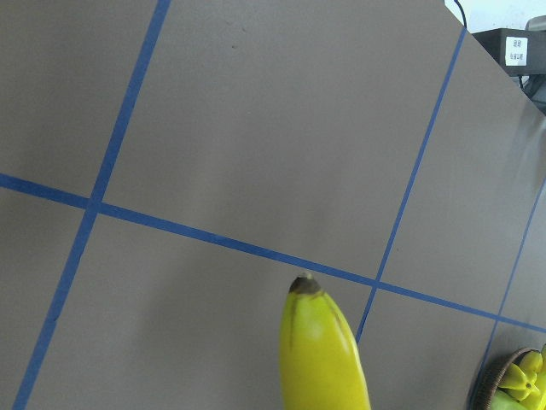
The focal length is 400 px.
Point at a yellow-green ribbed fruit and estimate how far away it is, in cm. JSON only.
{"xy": [321, 369], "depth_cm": 14.5}
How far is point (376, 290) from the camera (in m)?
0.571
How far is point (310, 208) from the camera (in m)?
0.476
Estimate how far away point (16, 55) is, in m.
0.293
